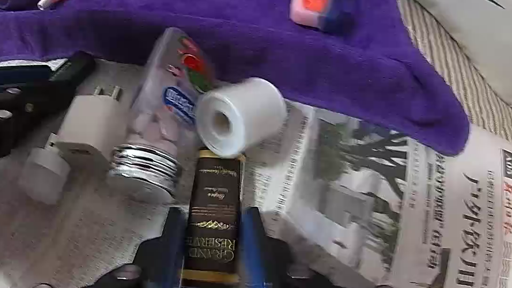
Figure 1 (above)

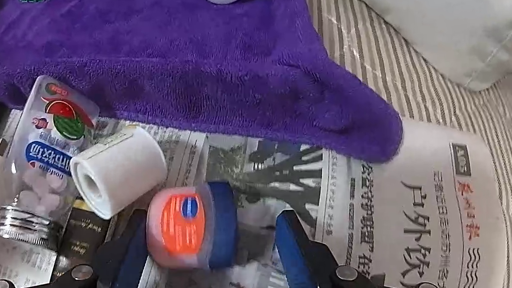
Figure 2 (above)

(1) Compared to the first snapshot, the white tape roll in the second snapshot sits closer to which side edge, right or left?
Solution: Left
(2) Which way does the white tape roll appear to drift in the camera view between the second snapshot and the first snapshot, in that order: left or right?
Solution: Right
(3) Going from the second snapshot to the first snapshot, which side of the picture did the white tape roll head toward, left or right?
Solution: Right
